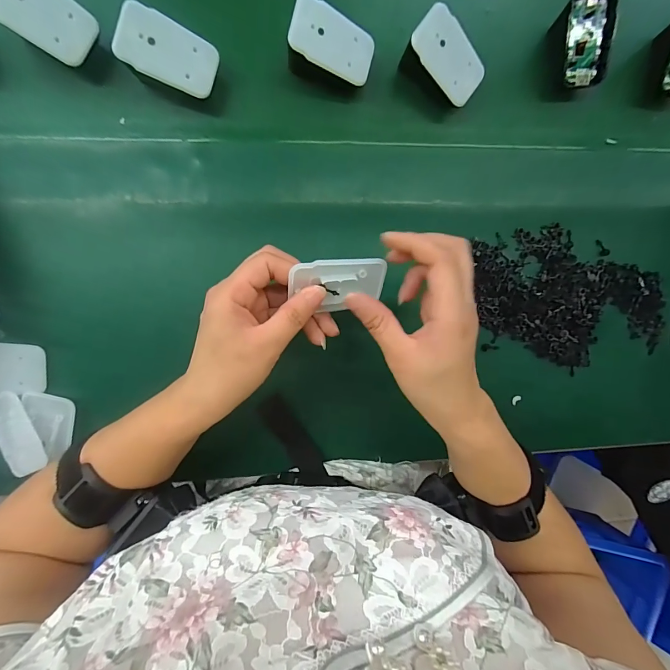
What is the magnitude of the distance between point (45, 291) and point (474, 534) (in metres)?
0.372

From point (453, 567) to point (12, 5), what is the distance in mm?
458

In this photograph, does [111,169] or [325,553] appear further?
[111,169]

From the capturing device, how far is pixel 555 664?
17.8 cm

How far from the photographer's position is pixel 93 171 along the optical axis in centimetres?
29.2

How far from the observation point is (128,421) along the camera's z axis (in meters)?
0.245

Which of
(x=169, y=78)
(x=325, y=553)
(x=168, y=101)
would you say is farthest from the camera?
(x=168, y=101)

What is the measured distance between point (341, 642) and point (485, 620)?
0.073 meters

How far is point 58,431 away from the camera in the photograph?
0.990 feet

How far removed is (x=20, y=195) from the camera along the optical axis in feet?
0.945

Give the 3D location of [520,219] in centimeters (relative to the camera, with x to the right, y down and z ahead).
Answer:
(17.7, -11.0, 34.4)

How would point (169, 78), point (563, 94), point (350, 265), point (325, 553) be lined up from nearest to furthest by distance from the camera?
point (325, 553)
point (350, 265)
point (169, 78)
point (563, 94)

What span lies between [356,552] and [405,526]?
0.108 ft

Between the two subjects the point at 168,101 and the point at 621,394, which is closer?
the point at 168,101

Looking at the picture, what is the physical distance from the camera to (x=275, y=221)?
31.2 cm

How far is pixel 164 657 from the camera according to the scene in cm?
14.6

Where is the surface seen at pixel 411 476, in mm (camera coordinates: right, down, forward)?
(75, 137, 352)

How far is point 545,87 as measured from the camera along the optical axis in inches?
13.65

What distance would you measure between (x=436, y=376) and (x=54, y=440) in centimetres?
31.4

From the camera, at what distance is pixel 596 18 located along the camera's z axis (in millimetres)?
308

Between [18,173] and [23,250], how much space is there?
0.060 m

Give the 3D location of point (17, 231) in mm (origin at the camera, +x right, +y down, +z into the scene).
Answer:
(-255, -83, 289)

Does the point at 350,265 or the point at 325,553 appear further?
the point at 350,265
